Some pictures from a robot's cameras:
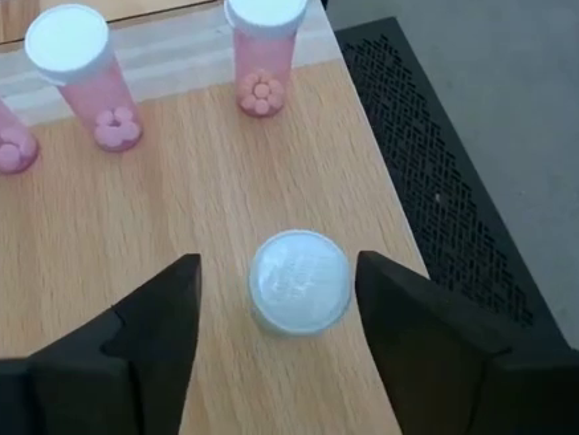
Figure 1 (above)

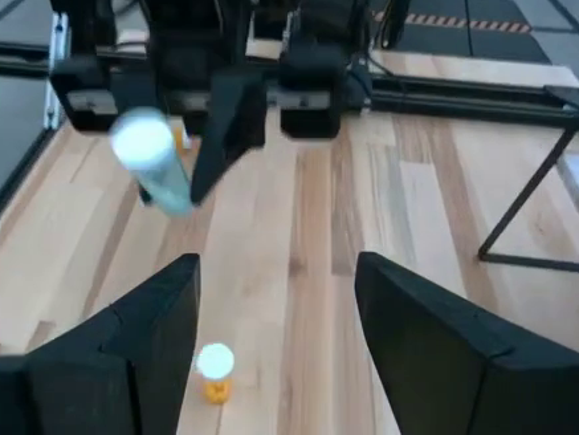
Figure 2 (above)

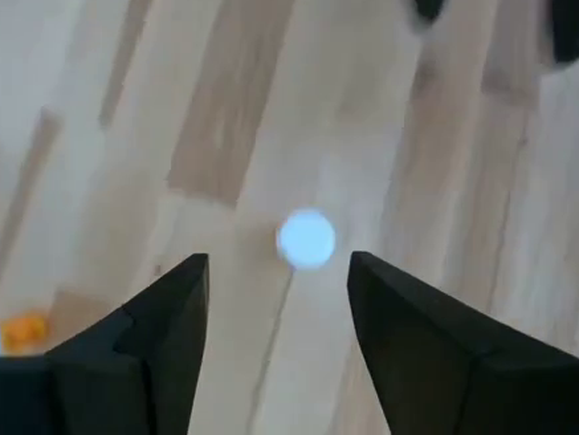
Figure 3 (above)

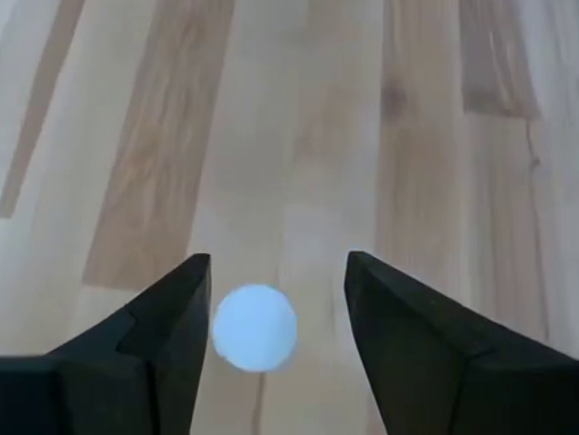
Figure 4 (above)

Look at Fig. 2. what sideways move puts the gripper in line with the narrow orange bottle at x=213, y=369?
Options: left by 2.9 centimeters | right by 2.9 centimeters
left by 2.9 centimeters
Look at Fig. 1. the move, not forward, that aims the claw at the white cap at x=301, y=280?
right by 0.5 centimeters; down by 0.1 centimeters
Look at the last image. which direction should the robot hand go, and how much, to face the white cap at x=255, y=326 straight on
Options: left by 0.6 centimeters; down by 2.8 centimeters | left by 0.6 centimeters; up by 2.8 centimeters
left by 0.6 centimeters; down by 2.8 centimeters
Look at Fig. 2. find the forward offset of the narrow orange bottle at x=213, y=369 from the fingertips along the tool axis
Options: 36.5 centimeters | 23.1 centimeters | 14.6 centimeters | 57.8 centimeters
14.6 centimeters
